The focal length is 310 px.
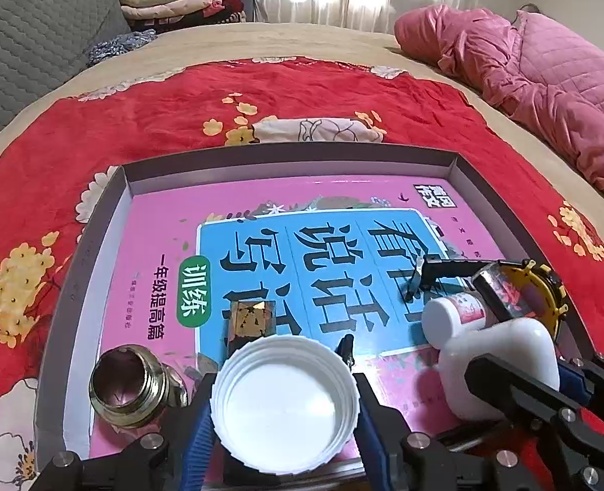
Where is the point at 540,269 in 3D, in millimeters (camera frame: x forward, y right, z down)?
(150, 147, 7)

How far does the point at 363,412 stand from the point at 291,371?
31 millimetres

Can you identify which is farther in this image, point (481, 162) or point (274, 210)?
point (481, 162)

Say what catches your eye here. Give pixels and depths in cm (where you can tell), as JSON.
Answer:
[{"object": "brass fitting", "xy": [128, 393], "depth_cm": 9.4}, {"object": "small white bottle", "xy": [451, 319], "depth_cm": 13.6}, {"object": "pink quilted jacket", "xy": [567, 94]}, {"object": "shallow grey box", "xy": [290, 154], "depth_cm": 24.8}, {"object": "red flowered cloth", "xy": [11, 230]}, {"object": "white plastic lid", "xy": [284, 405], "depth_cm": 9.6}]

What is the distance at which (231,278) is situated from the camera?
177 mm

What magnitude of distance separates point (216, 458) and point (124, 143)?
0.316m

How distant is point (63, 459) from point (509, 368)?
15.2 centimetres

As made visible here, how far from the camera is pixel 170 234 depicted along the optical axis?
201 millimetres

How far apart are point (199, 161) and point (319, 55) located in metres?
0.624

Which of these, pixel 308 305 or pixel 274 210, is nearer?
pixel 308 305

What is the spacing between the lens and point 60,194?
23.2 centimetres

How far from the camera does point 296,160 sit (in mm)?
252

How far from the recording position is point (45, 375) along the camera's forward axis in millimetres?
96

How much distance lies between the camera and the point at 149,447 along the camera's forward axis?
0.063 m

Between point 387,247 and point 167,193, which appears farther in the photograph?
point 167,193

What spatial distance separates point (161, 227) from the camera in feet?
0.676

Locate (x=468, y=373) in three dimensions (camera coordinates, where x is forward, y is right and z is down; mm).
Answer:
(106, 69, 49)

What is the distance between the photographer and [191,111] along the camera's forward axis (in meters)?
0.334
